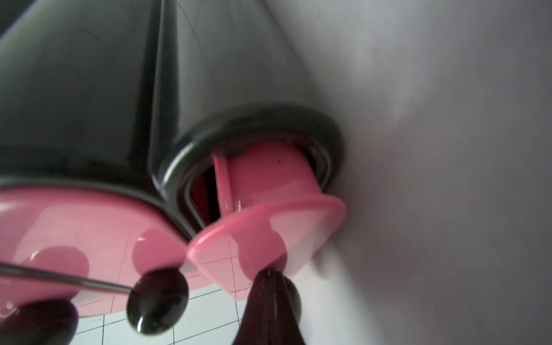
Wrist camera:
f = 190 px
Quick one: depth of point (111, 260)?
(A) 0.047 m
(B) 0.080 m
B
Range to point (261, 284)?
(A) 0.152 m
(B) 0.045 m
(C) 0.083 m
C
Let me know the depth of point (428, 129).
(A) 0.041 m
(B) 0.020 m
A
Which sits closer to the camera, point (252, 40) or point (145, 267), in this frame?
(A) point (145, 267)
(B) point (252, 40)
B
